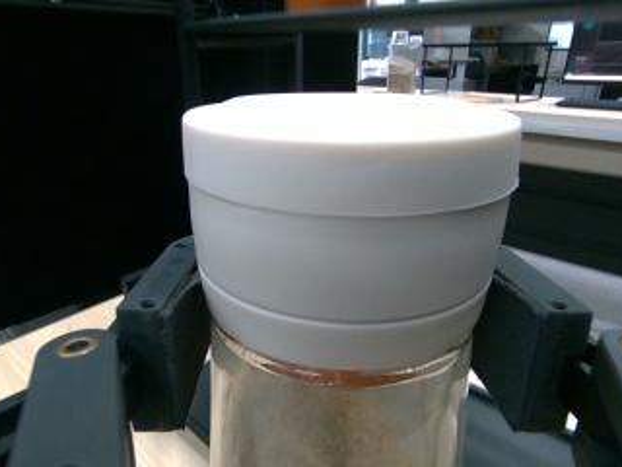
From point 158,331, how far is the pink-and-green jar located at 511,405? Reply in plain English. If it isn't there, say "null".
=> null
